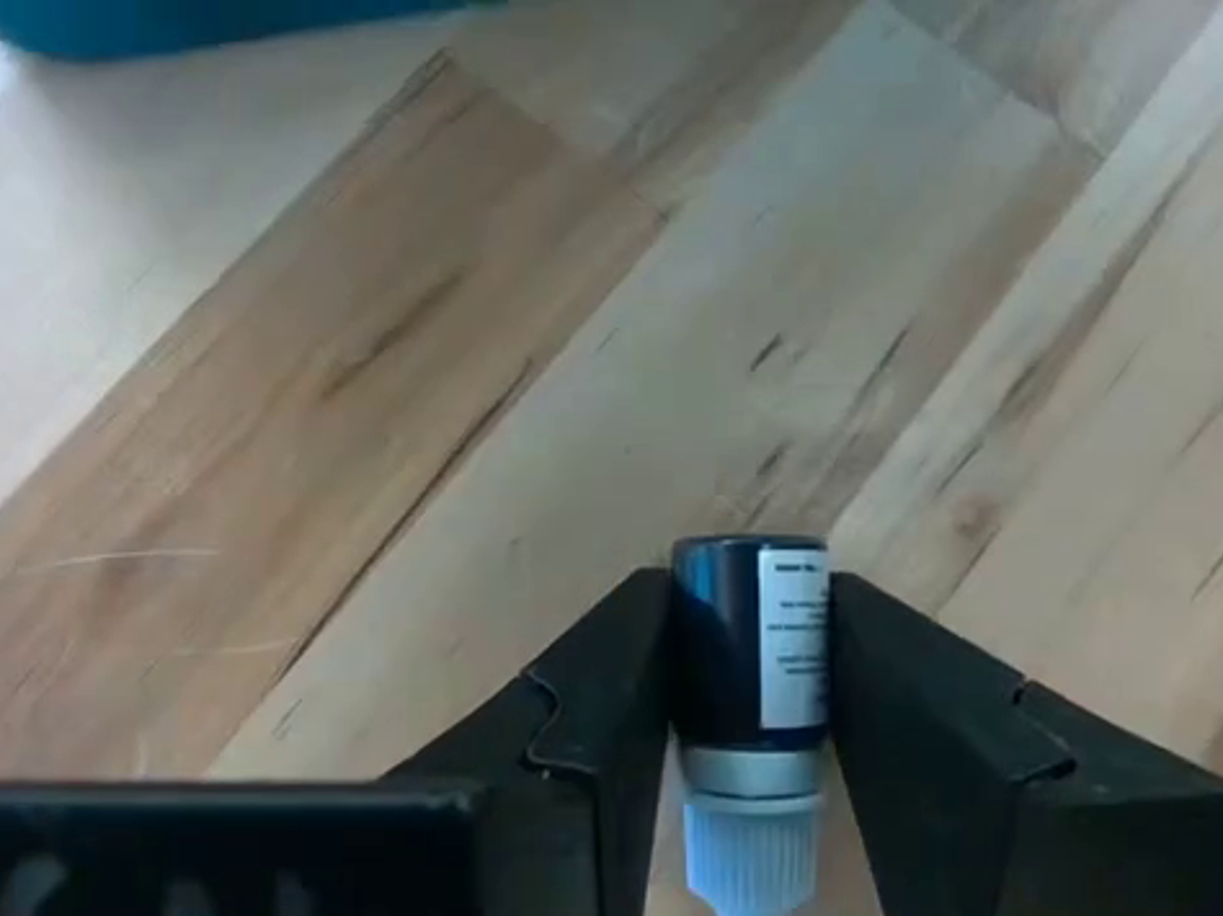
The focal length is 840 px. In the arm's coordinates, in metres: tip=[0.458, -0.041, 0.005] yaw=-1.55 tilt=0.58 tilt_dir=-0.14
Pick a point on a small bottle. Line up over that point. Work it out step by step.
Small bottle: pixel (752, 579)
Going straight down, the gripper lands at: (756, 617)
Error right in the picture ≈ -0.004 m
Error up in the picture ≈ 0.003 m
Picture right, in the arm's axes = (cos(yaw), sin(yaw)) = (cos(-1.55), sin(-1.55)) = (0.021, -1.000)
Picture up, in the arm's axes = (-sin(yaw), cos(yaw)) = (1.000, 0.021)
Move = error right × picture right + error up × picture up = -0.004 × (0.021, -1.000) + 0.003 × (1.000, 0.021) = (0.003, 0.004) m
Goal = tip + move = (0.458, -0.041) + (0.003, 0.004) = (0.461, -0.037) m
Distance to move = √(0.003² + 0.004²) = 0.005 m
Already lined up (within 0.02 m)? 0.005 < 0.02, so yes
